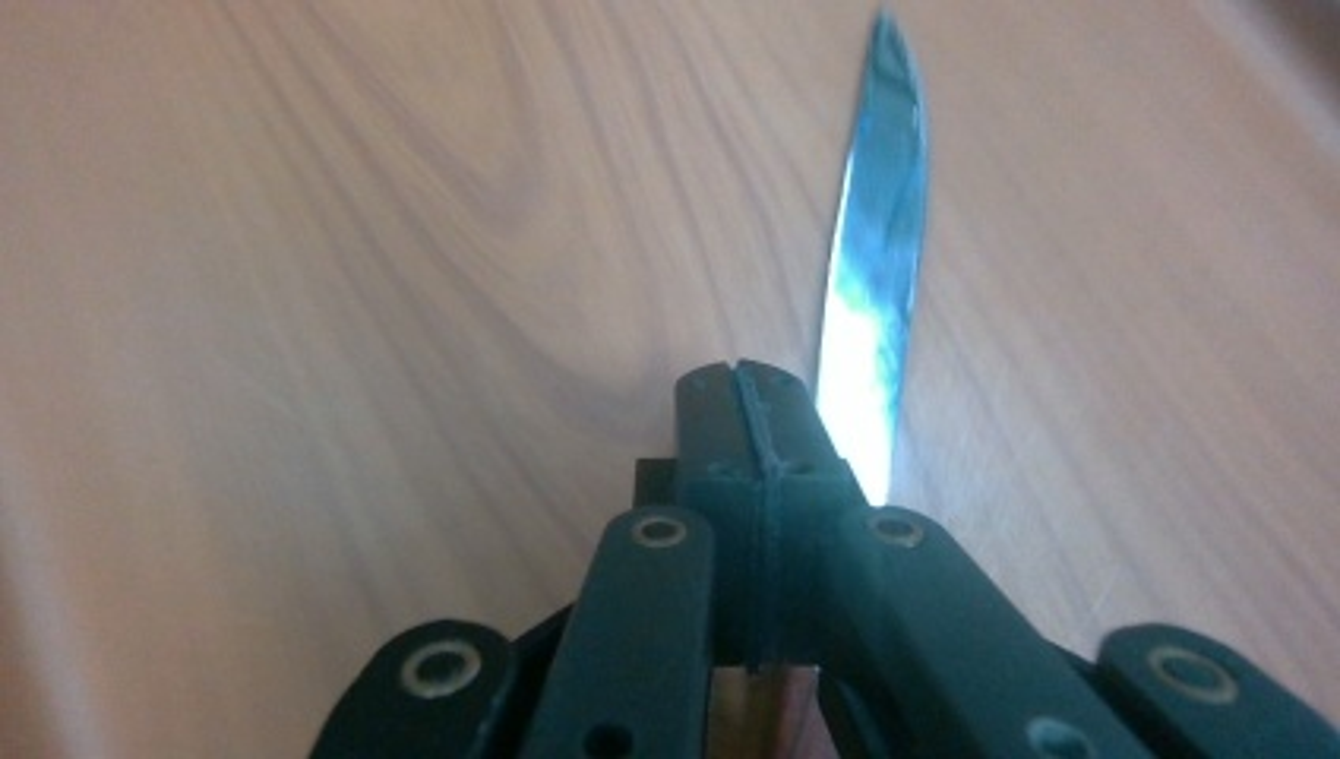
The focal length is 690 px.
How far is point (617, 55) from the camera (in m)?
0.138
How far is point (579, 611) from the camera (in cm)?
5.9
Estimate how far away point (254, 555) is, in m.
0.127
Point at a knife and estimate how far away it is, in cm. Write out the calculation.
Position in the image: (880, 207)
Endpoints: (834, 253), (918, 264)
Size in the image = √((918 − 834)² + (264 − 253)²) = 85 px
Actual size ≈ 1.5 cm
Distance from the camera = focal length × actual size / size in the image = 690 × 1.5 / 85 = 12.2 cm
